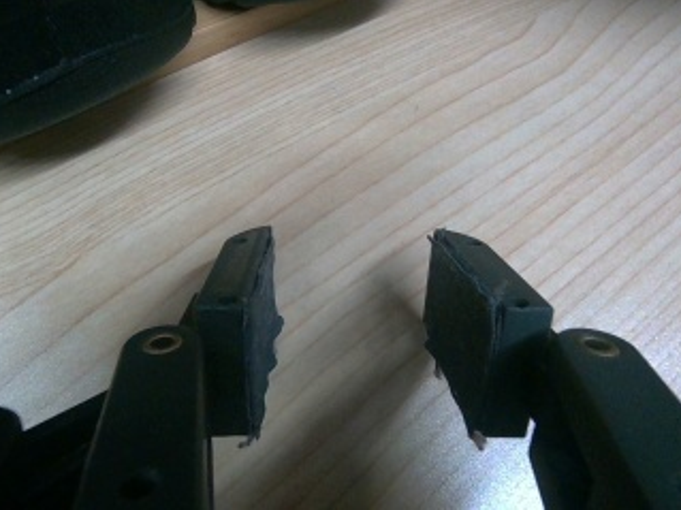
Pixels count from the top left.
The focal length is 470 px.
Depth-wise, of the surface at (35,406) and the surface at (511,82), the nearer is the surface at (35,406).
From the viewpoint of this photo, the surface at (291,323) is 10.8 cm away.
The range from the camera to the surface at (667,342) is 11.7 cm.
